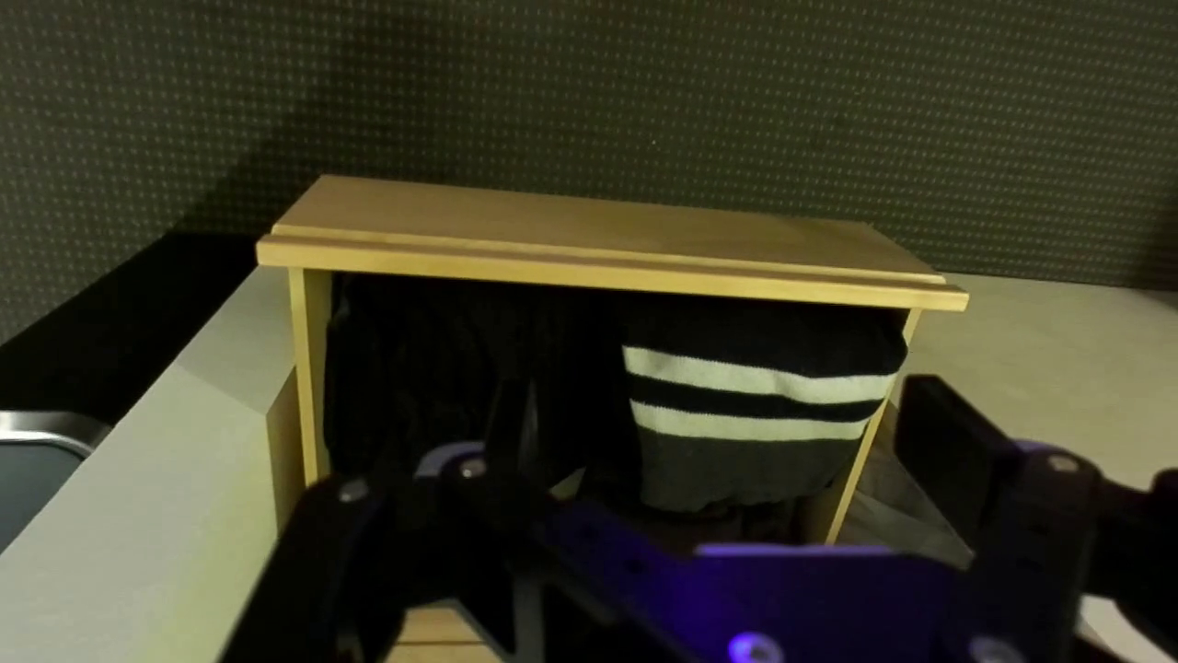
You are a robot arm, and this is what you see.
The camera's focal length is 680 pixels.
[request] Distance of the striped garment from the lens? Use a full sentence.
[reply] The striped garment sits 63.9cm from the camera.
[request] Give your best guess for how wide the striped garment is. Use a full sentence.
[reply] The striped garment has a width of 24.6cm.
